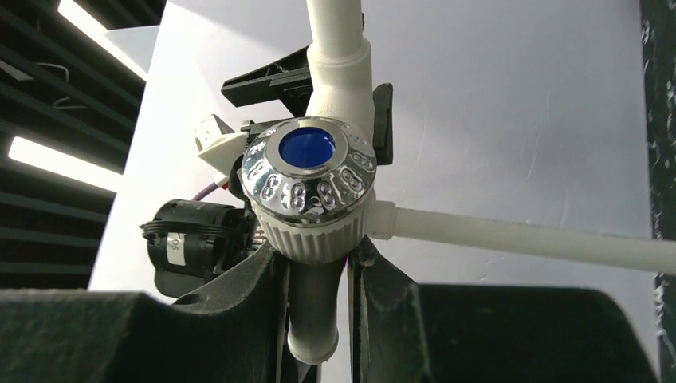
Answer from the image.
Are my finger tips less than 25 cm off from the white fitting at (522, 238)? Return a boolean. true
